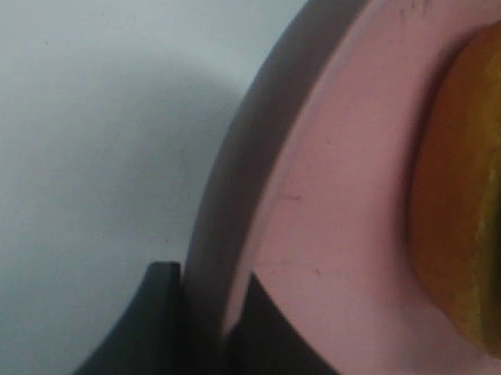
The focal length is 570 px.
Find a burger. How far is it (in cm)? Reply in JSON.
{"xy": [476, 199], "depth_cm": 14.9}
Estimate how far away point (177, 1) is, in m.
0.291
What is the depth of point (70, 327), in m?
0.272
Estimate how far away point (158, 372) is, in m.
0.077
